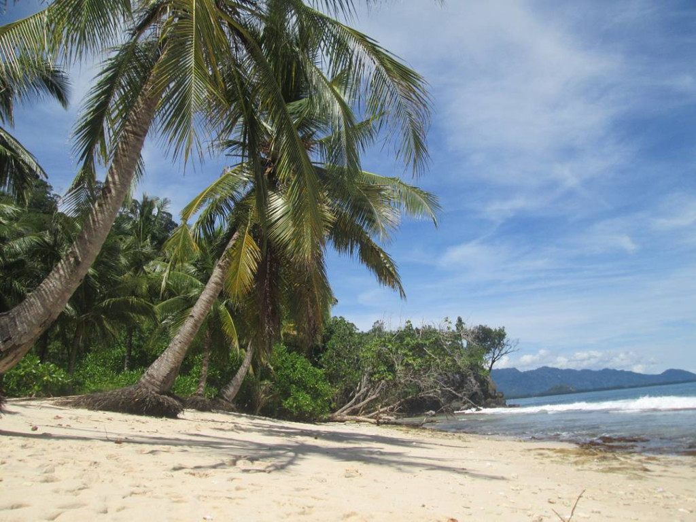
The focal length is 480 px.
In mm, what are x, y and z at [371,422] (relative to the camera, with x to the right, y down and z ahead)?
(1038, 7147, 21453)

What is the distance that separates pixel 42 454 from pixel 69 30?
4.23 m

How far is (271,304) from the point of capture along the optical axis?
35.5 ft

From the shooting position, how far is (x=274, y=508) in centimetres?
315

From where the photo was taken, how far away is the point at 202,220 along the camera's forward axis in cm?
1105

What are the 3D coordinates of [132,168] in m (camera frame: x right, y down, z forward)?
(-2.63, -1.14, 5.93)

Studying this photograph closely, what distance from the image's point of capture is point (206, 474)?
3.90 meters

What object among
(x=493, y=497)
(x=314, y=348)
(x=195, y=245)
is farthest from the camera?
(x=314, y=348)

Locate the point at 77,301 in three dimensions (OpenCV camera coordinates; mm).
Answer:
(-9130, 1367, 16375)

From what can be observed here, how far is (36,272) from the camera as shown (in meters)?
16.0

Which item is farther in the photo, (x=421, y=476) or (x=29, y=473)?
(x=421, y=476)

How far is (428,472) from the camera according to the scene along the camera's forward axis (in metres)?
5.79

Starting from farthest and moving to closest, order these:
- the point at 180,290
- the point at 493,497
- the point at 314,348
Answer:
the point at 314,348, the point at 180,290, the point at 493,497

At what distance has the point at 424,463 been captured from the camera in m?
6.69

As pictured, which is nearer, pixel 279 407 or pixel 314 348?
pixel 279 407

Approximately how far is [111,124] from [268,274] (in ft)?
16.3

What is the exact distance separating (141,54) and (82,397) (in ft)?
20.8

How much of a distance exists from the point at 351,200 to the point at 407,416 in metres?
27.8

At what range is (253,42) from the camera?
6500 mm

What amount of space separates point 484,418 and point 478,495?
27542mm

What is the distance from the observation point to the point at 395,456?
24.1ft

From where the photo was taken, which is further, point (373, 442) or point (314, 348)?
point (314, 348)

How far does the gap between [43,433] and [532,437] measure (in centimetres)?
1513
